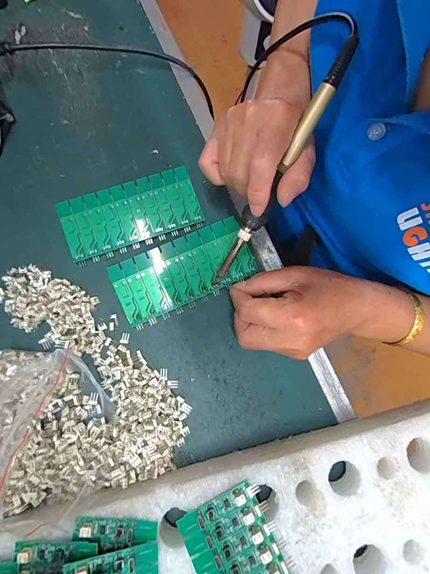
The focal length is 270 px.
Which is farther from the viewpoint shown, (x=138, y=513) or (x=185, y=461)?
(x=185, y=461)

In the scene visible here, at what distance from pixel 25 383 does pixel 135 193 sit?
0.682 feet

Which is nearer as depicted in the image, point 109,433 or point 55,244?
point 109,433

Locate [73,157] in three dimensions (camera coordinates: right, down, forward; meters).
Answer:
(-0.156, -0.143, 0.299)

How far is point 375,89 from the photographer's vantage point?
202 millimetres

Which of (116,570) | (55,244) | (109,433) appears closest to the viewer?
(116,570)

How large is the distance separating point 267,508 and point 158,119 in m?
0.395

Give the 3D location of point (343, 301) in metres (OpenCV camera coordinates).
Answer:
(0.106, 0.012, 0.223)

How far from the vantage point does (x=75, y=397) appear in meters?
0.247

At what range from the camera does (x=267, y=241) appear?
0.954ft

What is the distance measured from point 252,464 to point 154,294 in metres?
0.171

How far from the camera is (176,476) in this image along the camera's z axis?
9.01 inches

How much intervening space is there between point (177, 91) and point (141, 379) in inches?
12.77

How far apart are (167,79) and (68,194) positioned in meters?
0.181

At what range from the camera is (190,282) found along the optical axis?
0.895 feet

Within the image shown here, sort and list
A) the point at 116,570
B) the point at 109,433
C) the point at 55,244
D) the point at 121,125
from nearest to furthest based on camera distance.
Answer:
the point at 116,570 → the point at 109,433 → the point at 55,244 → the point at 121,125

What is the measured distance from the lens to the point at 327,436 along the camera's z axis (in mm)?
236

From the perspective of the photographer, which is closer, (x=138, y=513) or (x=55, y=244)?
(x=138, y=513)

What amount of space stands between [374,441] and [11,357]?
0.324m

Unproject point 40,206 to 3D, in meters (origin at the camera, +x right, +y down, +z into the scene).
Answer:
(-0.187, -0.086, 0.290)

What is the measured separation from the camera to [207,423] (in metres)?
0.256

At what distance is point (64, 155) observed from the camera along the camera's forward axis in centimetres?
29.9

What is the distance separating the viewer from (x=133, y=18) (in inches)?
13.38
